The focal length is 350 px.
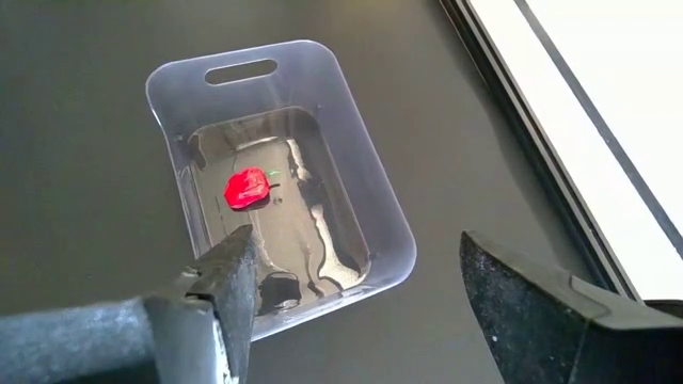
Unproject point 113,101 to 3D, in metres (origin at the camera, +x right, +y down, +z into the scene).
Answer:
(-0.212, -0.084, 0.317)

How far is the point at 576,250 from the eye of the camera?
13.47 inches

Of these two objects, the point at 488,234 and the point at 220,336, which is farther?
the point at 488,234

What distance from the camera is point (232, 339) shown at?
7.3cm

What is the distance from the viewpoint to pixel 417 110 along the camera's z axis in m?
0.37

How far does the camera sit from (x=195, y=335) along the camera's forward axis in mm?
53

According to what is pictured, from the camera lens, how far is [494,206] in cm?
34.4

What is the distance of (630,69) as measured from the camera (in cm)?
42.5

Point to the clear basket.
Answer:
[281, 181]

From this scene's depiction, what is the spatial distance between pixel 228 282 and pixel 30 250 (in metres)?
0.29

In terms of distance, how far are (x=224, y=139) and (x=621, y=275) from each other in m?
0.40

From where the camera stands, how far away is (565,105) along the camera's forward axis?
39.8 centimetres

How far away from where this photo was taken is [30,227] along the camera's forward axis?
0.885 feet

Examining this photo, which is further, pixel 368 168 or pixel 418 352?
pixel 418 352

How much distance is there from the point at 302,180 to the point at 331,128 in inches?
2.14

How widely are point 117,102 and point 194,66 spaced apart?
11.7cm

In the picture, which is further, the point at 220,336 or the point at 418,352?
the point at 418,352

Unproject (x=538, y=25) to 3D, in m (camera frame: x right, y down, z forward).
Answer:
(0.251, -0.215, 0.439)
